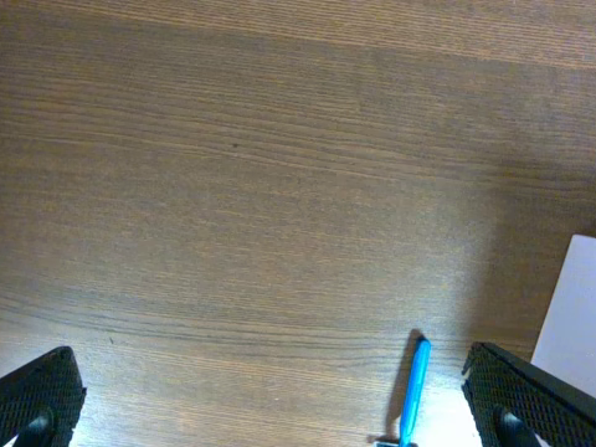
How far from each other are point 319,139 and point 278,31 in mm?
94

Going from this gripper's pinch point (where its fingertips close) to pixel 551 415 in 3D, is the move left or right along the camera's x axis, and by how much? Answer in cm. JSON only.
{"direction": "right", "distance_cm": 4.8}

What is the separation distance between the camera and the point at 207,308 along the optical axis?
0.35 m

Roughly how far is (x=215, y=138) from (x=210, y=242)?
0.09 meters

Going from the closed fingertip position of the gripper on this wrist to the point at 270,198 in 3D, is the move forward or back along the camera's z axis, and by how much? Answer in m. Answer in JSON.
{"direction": "forward", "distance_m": 0.247}

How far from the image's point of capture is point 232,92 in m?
0.33

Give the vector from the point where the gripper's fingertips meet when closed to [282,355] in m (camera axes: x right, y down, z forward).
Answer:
(-0.009, 0.083, 0.262)

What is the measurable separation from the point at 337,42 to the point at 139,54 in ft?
0.54

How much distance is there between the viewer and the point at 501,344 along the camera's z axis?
0.36 m

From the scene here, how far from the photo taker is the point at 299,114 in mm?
335

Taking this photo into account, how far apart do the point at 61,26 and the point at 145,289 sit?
0.23 m

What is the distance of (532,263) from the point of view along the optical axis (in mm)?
352

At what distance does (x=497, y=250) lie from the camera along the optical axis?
1.149 feet

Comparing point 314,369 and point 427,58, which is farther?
point 314,369

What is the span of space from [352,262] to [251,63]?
0.19 m

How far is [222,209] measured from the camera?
342mm

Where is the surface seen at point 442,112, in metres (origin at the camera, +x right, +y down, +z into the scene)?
(0.119, -0.091, 0.337)

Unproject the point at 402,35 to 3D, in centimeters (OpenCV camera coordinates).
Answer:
(8.5, -15.2, 33.0)

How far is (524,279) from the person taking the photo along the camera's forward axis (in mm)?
353

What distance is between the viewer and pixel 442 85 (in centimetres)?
33.4

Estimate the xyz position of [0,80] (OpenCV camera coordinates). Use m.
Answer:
(-0.252, -0.122, 0.327)

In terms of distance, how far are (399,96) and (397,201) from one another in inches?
3.41

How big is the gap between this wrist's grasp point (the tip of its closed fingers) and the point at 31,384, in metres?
0.05
